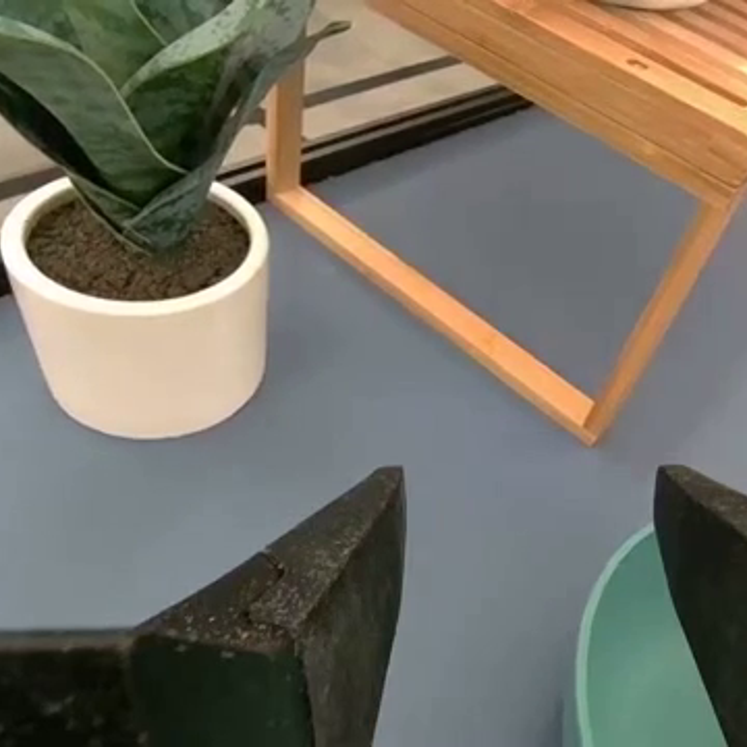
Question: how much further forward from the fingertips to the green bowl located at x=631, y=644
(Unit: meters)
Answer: roughly 0.098 m

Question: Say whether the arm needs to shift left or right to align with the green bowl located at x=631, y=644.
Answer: right

